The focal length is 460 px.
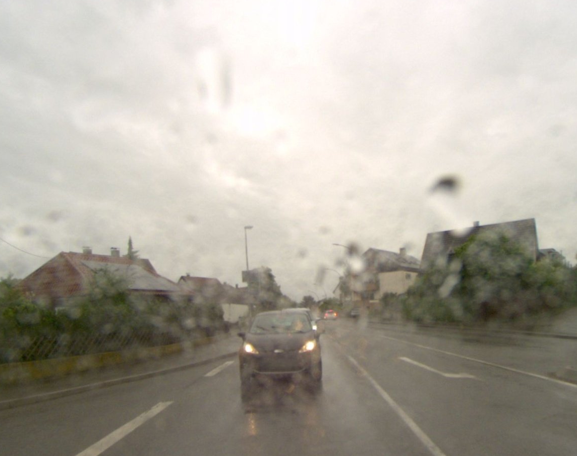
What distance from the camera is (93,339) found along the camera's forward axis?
485 inches

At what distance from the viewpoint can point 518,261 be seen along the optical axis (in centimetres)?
2609

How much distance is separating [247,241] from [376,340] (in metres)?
17.4

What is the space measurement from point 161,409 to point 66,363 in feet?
17.0

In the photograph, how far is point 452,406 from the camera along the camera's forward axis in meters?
6.84

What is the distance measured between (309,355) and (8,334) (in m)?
7.24

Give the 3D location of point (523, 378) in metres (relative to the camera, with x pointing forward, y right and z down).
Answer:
(9.11, 4.87, 3.09)

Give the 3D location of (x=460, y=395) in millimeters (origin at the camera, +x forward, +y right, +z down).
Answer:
(7584, 2995, 2893)

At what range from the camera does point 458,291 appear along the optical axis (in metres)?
29.2

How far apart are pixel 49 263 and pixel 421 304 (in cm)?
2573

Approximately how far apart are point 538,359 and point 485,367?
7.44 ft

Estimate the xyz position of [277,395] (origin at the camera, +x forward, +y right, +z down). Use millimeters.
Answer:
(8254, -207, 3149)

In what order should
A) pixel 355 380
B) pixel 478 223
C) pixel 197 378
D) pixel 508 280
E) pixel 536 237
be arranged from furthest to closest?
pixel 478 223
pixel 536 237
pixel 508 280
pixel 197 378
pixel 355 380

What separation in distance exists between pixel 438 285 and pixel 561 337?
14.7m

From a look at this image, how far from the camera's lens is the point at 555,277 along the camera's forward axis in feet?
90.5

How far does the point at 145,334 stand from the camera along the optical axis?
14124 mm

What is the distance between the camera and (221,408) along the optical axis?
23.5 feet

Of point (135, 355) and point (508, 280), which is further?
point (508, 280)

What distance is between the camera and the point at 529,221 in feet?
146

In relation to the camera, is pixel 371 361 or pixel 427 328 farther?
pixel 427 328

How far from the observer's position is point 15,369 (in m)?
10.0

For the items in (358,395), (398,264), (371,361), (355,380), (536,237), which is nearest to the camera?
(358,395)
